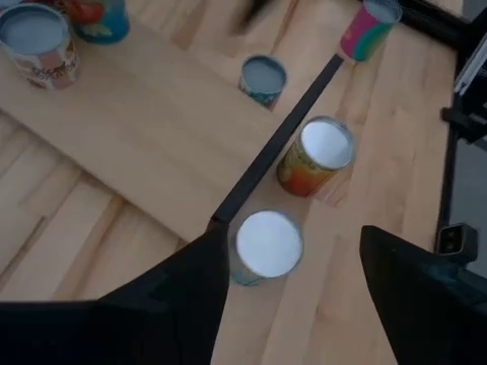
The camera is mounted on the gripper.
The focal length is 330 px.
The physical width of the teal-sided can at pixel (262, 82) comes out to 6cm.
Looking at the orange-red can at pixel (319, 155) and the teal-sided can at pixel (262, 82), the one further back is the teal-sided can.
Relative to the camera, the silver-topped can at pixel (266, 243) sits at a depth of 32cm.
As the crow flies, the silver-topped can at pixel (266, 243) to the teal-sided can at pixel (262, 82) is 23cm.
